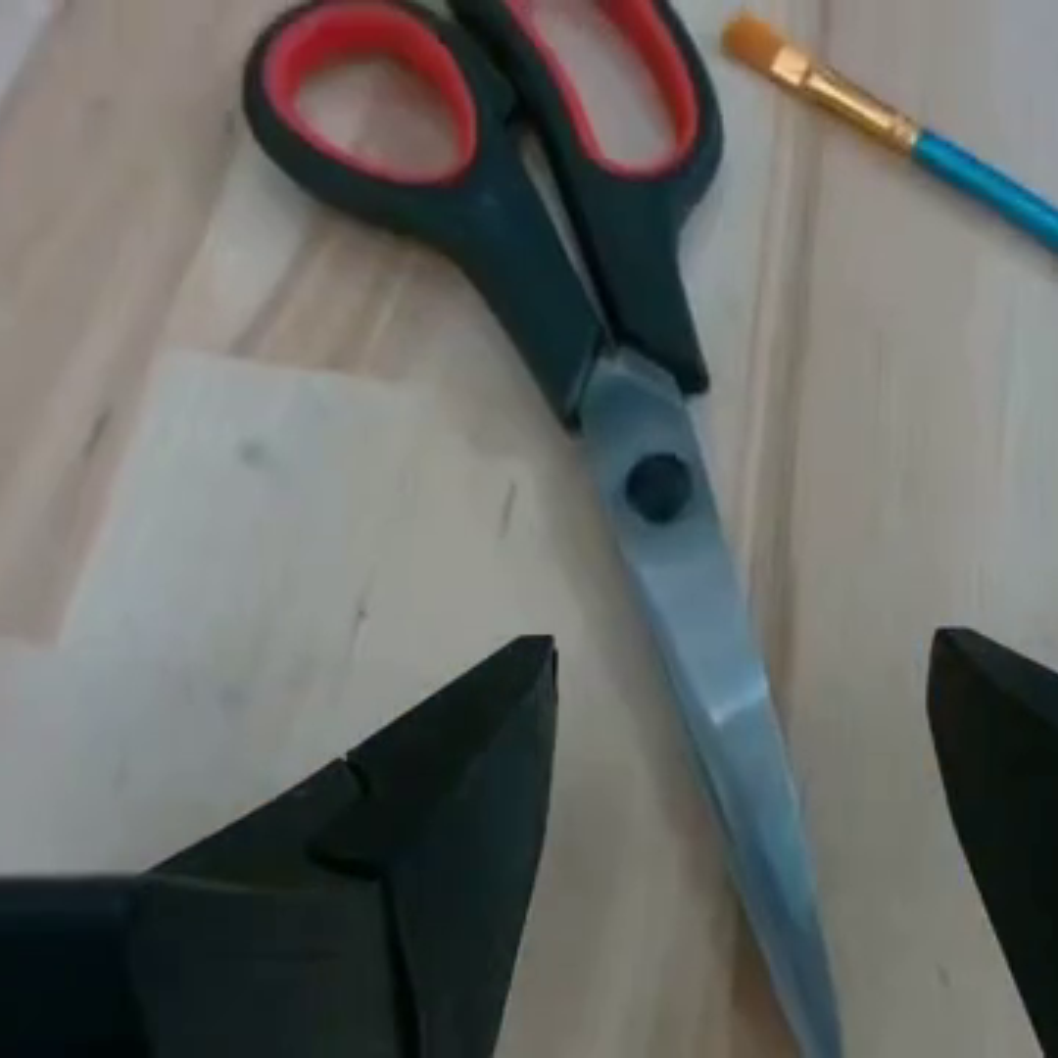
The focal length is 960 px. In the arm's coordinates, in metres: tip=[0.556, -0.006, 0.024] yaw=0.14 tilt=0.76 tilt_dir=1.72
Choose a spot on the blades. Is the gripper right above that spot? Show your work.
Blades: pixel (721, 706)
Going straight down, the gripper lands at: (749, 730)
Error right in the image ≈ -0.005 m
Error up in the image ≈ 0.004 m
Image right, in the arm's axes = (cos(yaw), sin(yaw)) = (cos(0.14), sin(0.14)) = (0.990, 0.140)
Image up, in the arm's axes = (-sin(yaw), cos(yaw)) = (-0.140, 0.990)
Move = error right × image right + error up × image up = -0.005 × (0.990, 0.140) + 0.004 × (-0.140, 0.990) = (-0.006, 0.003) m
New position = tip + move = (0.556, -0.006) + (-0.006, 0.003) = (0.550, -0.003) m
Length of the move = √((-0.006)² + 0.003²) = 0.007 m
Lined up (within 0.02 m)? 0.007 < 0.02, so yes
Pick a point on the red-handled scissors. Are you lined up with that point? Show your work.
Red-handled scissors: pixel (615, 383)
Going straight down, the gripper lands at: (749, 730)
Error right in the image ≈ -0.020 m
Error up in the image ≈ 0.051 m
Image right, in the arm's axes = (cos(yaw), sin(yaw)) = (cos(0.14), sin(0.14)) = (0.990, 0.140)
Image up, in the arm's axes = (-sin(yaw), cos(yaw)) = (-0.140, 0.990)
Move = error right × image right + error up × image up = -0.020 × (0.990, 0.140) + 0.051 × (-0.140, 0.990) = (-0.027, 0.048) m
New position = tip + move = (0.556, -0.006) + (-0.027, 0.048) = (0.529, 0.042) m
Length of the move = √((-0.027)² + 0.048²) = 0.055 m
Lined up (within 0.02 m)? 0.055 ≥ 0.02, so no
